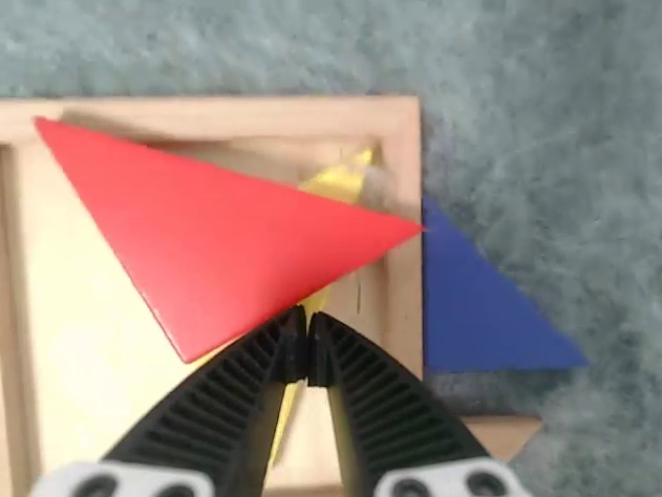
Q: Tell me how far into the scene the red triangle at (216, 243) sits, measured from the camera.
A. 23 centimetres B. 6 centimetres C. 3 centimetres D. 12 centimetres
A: D
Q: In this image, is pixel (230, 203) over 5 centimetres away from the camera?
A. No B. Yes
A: B
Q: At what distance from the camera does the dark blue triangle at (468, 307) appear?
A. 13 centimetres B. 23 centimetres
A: A
